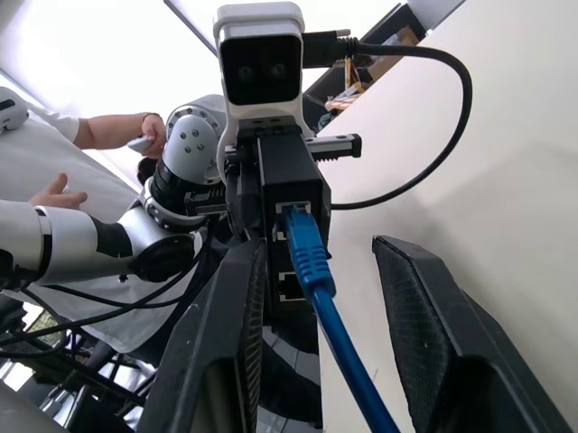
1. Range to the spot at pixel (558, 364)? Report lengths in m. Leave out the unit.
0.160
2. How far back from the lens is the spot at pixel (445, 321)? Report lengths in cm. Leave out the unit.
6.2
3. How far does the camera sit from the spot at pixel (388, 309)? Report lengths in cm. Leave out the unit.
9.0
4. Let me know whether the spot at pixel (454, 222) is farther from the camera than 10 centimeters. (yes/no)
Yes
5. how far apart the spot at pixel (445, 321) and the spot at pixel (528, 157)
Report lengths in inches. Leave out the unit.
9.7
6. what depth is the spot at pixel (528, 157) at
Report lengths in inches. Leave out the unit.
9.8
